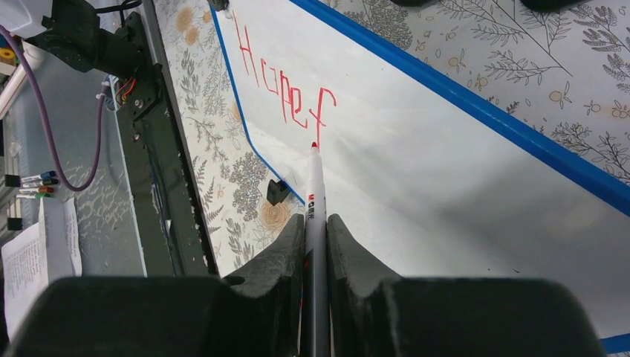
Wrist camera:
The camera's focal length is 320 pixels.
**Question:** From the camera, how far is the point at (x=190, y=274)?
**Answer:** 430 millimeters

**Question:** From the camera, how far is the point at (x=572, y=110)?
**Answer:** 250 millimeters

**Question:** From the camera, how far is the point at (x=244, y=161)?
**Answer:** 408 millimeters

